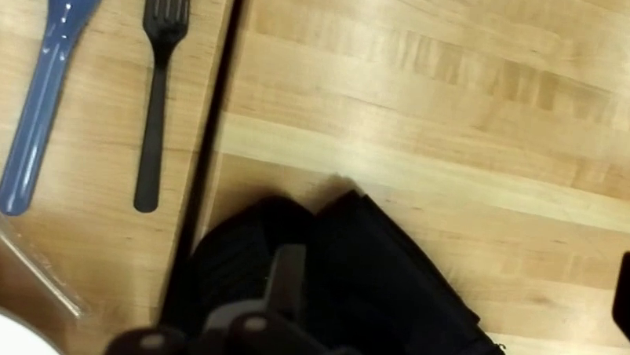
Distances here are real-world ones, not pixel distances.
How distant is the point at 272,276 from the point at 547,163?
35.0cm

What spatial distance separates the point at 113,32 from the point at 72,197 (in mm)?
104

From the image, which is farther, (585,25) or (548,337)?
(548,337)

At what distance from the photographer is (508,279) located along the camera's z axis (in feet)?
1.484

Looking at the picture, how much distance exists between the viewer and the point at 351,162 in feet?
1.312

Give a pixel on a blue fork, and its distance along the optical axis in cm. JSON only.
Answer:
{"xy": [46, 87], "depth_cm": 34.5}

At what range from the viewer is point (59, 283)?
38.5 cm

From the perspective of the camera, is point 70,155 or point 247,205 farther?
point 247,205

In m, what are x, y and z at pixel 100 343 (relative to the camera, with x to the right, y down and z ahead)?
(-0.146, 0.114, 0.402)

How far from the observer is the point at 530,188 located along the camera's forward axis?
0.433m

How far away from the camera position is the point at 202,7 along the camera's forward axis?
357 mm

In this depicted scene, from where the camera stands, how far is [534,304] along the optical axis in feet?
1.523

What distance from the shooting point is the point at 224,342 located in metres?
0.113

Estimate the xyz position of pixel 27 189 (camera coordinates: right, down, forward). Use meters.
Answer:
(-0.172, 0.008, 0.363)

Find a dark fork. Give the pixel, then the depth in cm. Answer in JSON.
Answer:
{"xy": [159, 78], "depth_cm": 35.6}

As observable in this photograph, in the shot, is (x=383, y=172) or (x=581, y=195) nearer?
(x=383, y=172)

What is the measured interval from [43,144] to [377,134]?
0.682 ft

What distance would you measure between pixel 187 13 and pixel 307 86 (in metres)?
0.084

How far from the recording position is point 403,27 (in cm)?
38.2
